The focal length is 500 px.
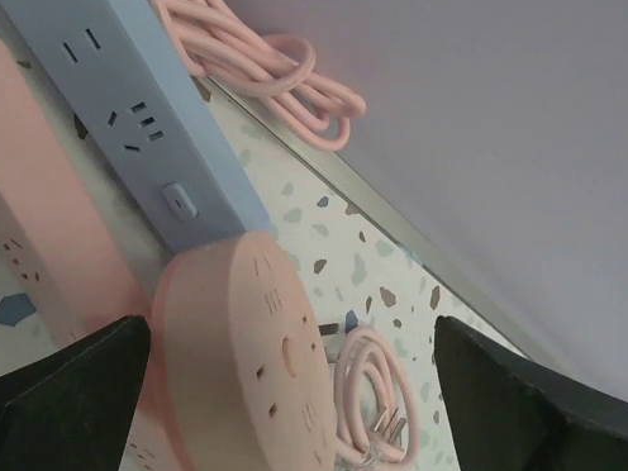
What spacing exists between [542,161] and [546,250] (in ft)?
0.360

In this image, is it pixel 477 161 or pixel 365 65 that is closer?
pixel 365 65

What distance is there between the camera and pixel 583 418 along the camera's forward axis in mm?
74

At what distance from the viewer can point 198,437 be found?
142 millimetres

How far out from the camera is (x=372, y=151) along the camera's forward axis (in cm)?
32.8

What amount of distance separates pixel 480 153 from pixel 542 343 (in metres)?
0.334

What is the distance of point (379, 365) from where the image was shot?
1.112ft

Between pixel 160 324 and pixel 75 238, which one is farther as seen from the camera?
pixel 75 238

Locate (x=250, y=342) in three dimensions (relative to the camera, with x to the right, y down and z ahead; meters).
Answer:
(-0.020, 0.034, 0.154)

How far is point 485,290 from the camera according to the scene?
0.454 metres

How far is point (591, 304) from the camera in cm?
42.5

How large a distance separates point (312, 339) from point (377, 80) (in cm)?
14.7

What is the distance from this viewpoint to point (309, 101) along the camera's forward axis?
0.899 feet

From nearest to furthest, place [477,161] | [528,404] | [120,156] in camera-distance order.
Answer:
[528,404] < [120,156] < [477,161]

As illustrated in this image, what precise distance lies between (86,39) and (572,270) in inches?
14.30

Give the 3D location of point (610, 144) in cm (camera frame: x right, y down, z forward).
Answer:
(15.4, -4.7, 25.3)

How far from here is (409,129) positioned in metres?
0.297

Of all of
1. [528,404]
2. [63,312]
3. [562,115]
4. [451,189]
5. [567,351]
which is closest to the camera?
[528,404]

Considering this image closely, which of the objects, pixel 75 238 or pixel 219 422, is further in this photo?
pixel 75 238

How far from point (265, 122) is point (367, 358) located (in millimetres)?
169

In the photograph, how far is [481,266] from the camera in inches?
16.74

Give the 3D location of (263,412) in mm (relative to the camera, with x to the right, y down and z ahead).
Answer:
(-15, 54, 149)

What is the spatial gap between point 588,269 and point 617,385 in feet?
1.085
